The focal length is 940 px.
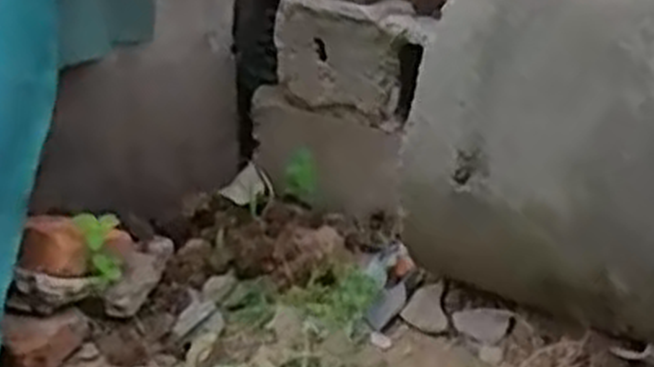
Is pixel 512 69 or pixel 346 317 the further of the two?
pixel 346 317

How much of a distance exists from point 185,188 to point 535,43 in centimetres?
72.7

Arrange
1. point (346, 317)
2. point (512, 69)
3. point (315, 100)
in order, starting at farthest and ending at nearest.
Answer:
point (315, 100) > point (346, 317) > point (512, 69)

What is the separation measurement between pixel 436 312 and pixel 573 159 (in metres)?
0.400

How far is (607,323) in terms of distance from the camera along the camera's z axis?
1190 mm

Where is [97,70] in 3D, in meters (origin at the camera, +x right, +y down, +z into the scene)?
(-0.335, -0.165, 1.400)

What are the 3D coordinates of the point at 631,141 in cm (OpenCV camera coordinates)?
(35.0, -4.9, 106.0)

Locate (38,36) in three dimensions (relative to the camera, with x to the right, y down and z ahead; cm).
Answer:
(-37.5, -19.1, 125.1)

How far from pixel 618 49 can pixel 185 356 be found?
28.09 inches

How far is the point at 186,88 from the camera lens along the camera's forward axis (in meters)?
1.546

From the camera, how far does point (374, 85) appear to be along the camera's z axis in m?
1.498

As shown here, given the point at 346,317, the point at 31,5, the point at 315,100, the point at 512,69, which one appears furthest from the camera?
the point at 315,100

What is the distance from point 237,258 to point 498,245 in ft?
1.403

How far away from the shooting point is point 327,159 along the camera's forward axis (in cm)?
161.5

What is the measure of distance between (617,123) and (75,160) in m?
0.801

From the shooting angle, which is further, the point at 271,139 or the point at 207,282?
the point at 271,139

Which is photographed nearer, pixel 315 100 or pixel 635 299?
pixel 635 299

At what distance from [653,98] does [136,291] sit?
0.775 metres

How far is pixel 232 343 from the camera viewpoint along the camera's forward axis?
134.5cm

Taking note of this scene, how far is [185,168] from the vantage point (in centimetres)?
162.6

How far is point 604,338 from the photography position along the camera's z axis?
4.061ft

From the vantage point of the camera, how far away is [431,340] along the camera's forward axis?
1.362 metres

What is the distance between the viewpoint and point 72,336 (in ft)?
4.353
